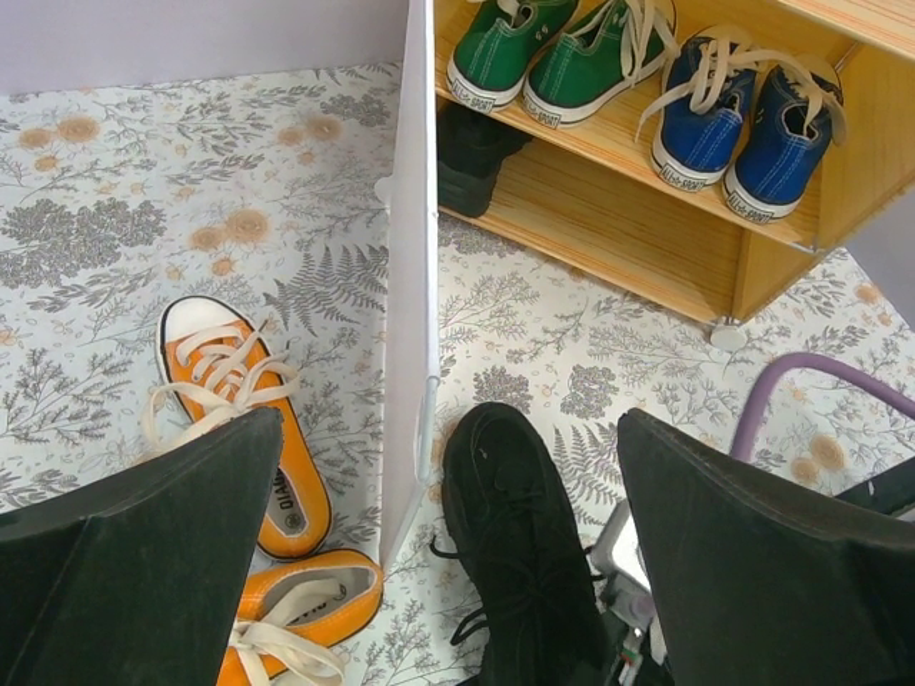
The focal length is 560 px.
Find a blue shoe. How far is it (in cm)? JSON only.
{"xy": [798, 120], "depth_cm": 46.2}
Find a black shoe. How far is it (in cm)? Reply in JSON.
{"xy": [509, 520], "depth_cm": 40.9}
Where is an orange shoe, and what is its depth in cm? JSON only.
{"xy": [220, 370], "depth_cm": 43.8}
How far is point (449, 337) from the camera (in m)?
0.56
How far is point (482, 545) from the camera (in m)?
0.41
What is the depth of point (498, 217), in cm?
62.4
